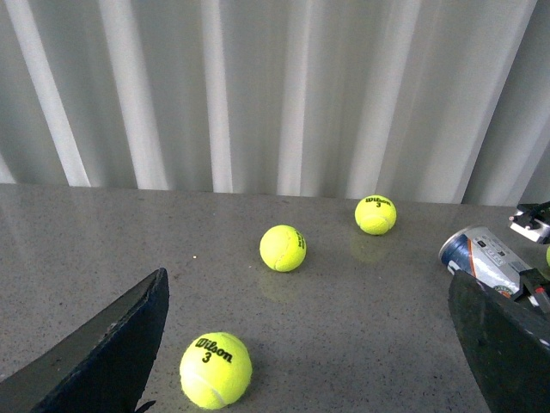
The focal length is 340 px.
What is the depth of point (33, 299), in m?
0.43
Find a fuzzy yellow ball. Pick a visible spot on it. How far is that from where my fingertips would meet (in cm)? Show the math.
Where the fingertips would meet: pixel (304, 283), depth: about 10.2 cm
Fuzzy yellow ball: pixel (216, 371), depth: about 30.1 cm
Forward = object depth - fingertip depth = 30.1 - 10.2 = 19.9 cm
Right of the fingertips: about -6.1 cm
Down from the fingertips: about 11.9 cm
Total distance = sqrt(forward^2 + right^2 + down^2) = sqrt(19.9^2 + (-6.1)^2 + 11.9^2) = 24.0 cm
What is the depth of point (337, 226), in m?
0.62
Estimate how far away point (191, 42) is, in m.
0.56
